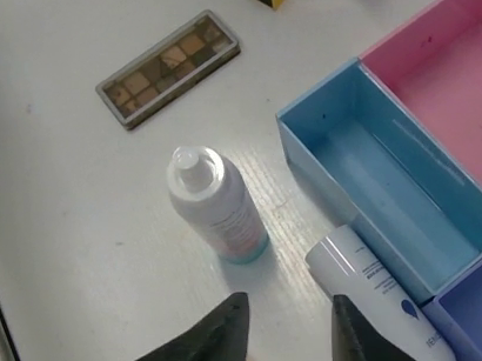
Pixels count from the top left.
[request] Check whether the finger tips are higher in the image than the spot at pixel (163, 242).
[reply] no
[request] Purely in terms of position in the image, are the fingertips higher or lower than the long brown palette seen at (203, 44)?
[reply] lower
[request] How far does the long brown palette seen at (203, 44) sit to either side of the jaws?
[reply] left by 9.2 centimeters
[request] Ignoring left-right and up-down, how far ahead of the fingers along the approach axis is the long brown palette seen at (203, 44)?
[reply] 33.5 centimeters
